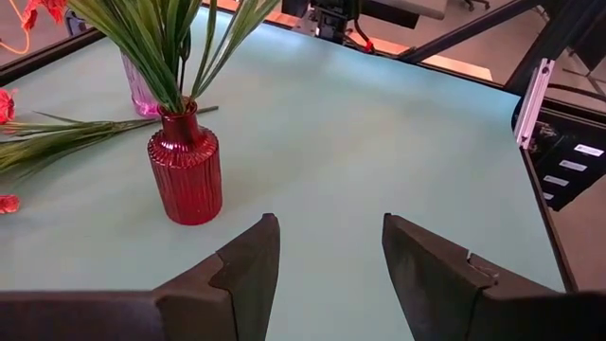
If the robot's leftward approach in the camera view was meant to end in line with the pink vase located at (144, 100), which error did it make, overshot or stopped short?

stopped short

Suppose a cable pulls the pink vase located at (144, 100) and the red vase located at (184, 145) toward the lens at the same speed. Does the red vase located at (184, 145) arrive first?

yes

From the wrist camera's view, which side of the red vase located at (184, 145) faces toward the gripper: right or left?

right

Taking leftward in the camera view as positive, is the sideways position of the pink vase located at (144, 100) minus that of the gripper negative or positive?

positive

